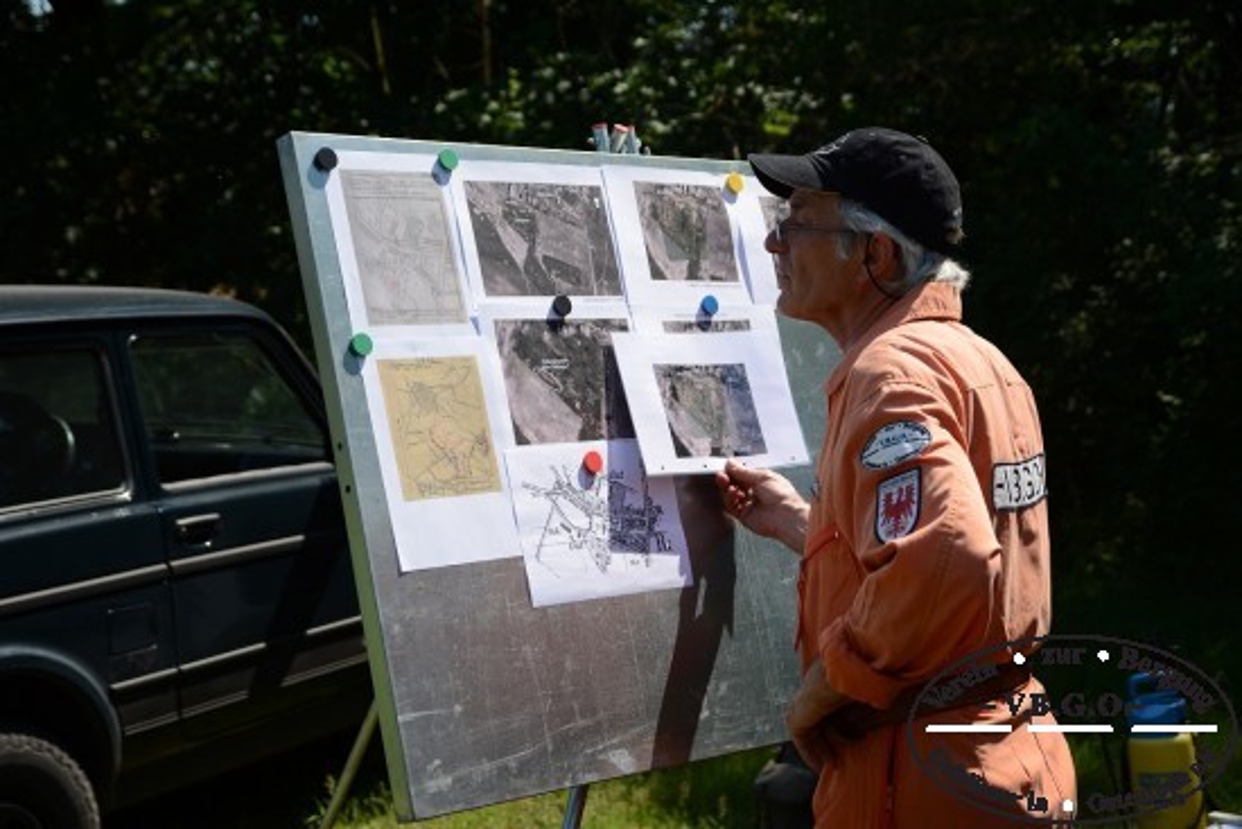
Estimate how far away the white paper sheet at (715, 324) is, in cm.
370.9
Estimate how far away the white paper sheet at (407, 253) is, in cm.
328.9
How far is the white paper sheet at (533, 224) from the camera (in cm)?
351.4
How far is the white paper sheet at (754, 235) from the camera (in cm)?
391.4
